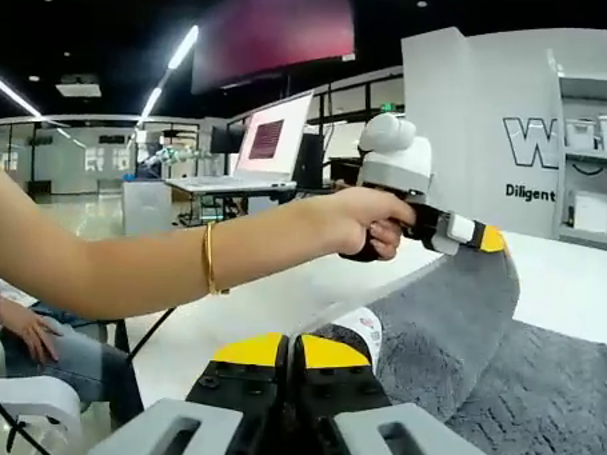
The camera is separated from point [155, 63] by 3.43 m.
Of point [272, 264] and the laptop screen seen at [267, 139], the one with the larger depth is the laptop screen seen at [267, 139].
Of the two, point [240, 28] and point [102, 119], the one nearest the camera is point [240, 28].
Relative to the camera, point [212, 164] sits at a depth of 4.86 m.
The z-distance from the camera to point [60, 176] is 4.24 m.
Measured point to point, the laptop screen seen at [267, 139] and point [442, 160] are 2.33 m apart.
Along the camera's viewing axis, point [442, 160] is 2.53 m out.
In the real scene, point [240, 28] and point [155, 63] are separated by 3.97 m, point to point.
